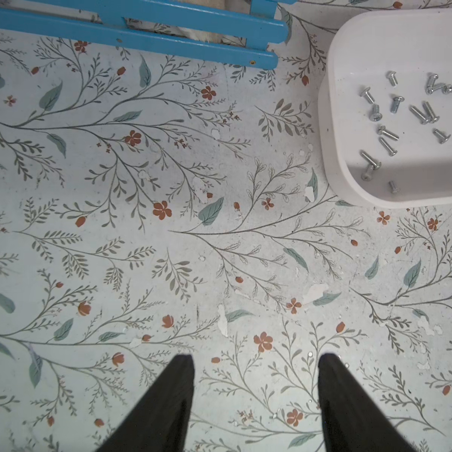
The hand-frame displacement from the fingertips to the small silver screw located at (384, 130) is 5.3 in to the right, 1.9 in up and 9.1 in forward.
